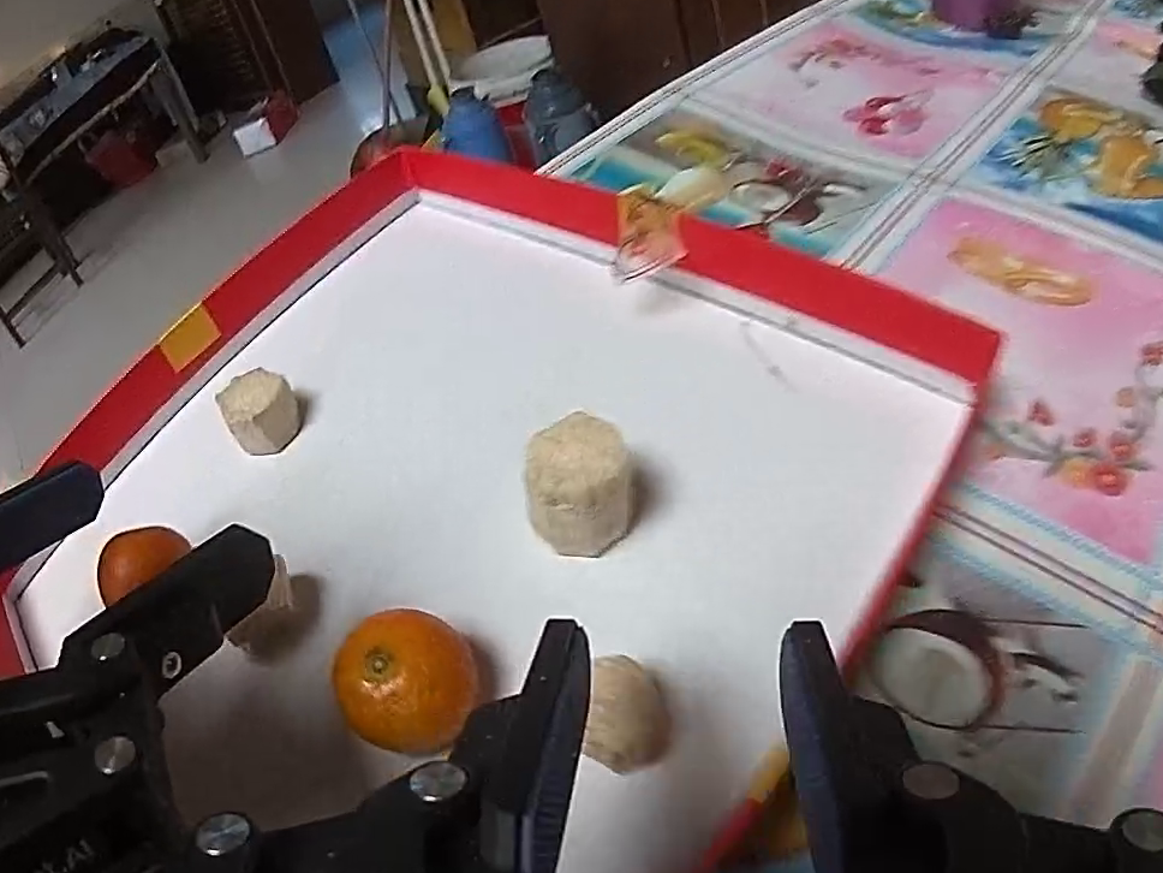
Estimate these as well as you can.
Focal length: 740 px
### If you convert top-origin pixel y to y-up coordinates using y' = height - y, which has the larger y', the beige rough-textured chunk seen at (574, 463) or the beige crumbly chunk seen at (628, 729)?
the beige rough-textured chunk

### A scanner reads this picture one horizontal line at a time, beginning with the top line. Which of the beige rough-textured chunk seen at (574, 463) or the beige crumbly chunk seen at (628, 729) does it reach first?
the beige rough-textured chunk

